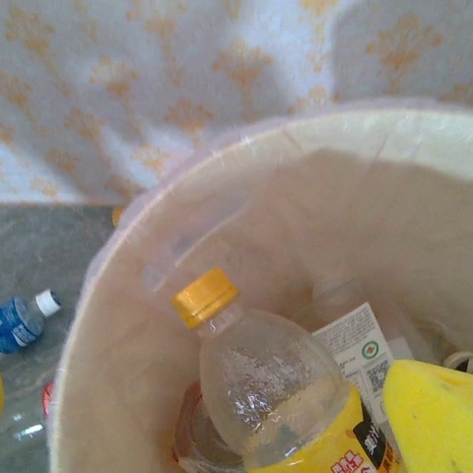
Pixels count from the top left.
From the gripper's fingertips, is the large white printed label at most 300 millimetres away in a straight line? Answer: Yes.
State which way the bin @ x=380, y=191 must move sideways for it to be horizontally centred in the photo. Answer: left
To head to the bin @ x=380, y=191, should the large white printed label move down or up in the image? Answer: up
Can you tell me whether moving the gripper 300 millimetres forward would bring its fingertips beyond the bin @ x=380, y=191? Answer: Yes.
